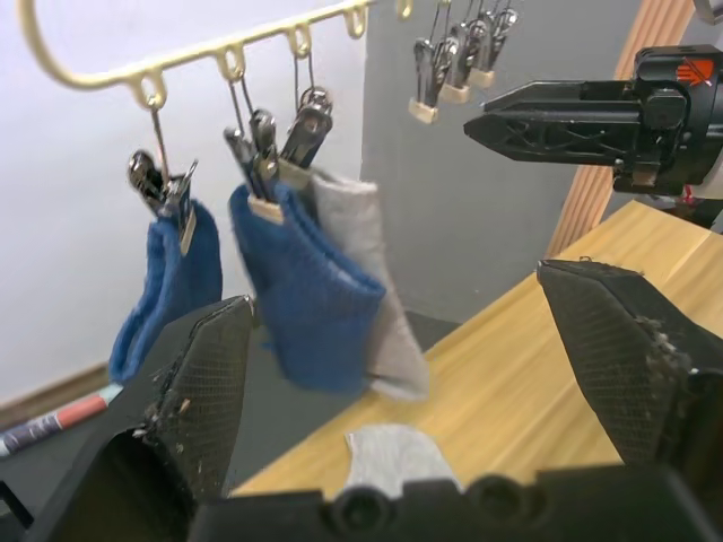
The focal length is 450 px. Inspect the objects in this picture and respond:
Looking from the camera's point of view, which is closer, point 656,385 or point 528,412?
point 656,385

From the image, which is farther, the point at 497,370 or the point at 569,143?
the point at 497,370

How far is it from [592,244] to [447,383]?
30.4cm

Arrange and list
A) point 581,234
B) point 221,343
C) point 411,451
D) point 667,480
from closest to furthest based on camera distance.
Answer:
point 667,480 < point 221,343 < point 411,451 < point 581,234

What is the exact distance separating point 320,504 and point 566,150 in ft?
0.633

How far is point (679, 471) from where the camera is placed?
0.213 ft

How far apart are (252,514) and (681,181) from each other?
215mm

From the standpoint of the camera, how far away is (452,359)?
1.354 feet

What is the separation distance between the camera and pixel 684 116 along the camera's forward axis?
177 millimetres

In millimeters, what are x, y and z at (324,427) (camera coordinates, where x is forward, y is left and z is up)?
(350, 30, -123)

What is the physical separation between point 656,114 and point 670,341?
155 millimetres

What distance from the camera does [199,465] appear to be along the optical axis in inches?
2.79

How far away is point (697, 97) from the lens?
17.5cm

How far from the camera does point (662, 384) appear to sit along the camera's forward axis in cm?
6.5

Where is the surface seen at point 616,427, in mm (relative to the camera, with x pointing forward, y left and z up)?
(79, -45, -28)

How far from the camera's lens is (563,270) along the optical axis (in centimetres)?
9.8

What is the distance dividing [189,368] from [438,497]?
0.043 meters

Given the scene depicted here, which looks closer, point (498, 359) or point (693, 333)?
point (693, 333)

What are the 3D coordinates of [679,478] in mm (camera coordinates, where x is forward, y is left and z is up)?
(52, -37, -24)

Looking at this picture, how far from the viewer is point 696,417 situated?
0.062 meters

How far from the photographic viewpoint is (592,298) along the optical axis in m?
0.085

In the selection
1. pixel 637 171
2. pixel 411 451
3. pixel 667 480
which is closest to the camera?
pixel 667 480
